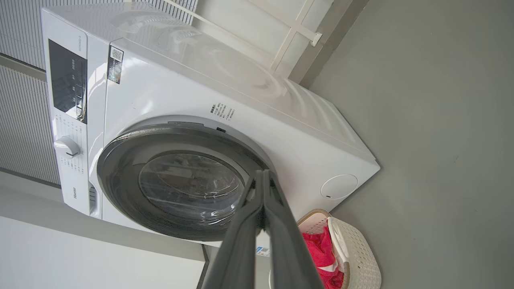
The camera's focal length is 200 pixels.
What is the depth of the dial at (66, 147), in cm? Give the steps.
Physical size ≈ 5.3 cm
Edge pixels: (61, 137), (71, 157)
Size in pixels = sqrt((71 - 61)^2 + (157 - 137)^2) = 22 px
Distance from the camera = focal length * physical size / size in pixels = 200 * 5.3 / 22 = 48.2 cm
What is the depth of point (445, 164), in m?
0.428
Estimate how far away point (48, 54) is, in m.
0.349
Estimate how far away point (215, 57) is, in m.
0.542
